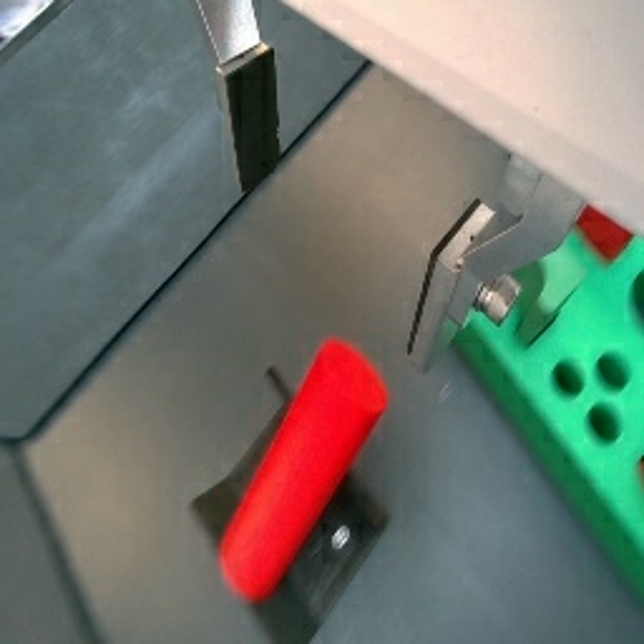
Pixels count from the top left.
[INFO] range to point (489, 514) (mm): 317
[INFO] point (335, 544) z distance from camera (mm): 319
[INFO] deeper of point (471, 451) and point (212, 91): point (212, 91)
